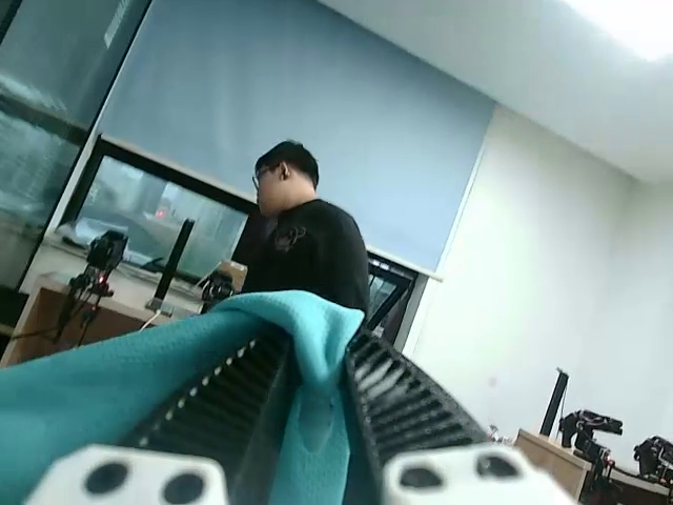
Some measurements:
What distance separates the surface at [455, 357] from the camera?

2.83 meters.

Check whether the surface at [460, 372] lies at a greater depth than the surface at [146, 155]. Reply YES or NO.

YES.

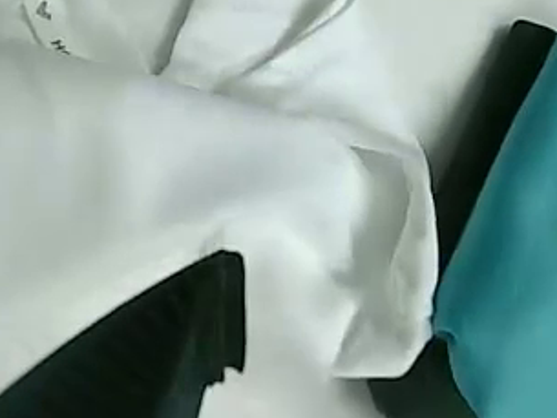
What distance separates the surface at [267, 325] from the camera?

0.26 meters.

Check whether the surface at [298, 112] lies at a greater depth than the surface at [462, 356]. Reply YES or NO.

YES.

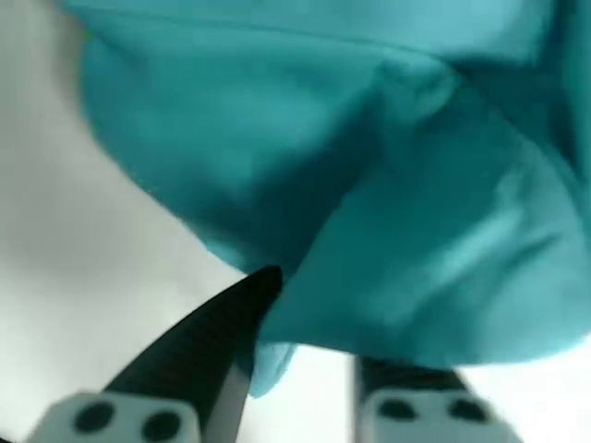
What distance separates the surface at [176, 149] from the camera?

0.11 meters.

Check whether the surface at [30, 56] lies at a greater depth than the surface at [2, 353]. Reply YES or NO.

NO.

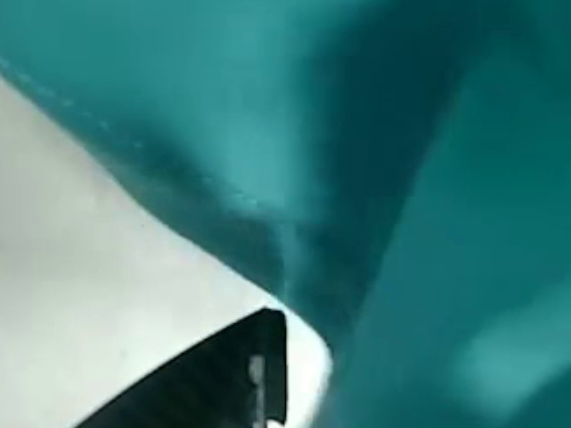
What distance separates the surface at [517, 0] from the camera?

0.10 meters.

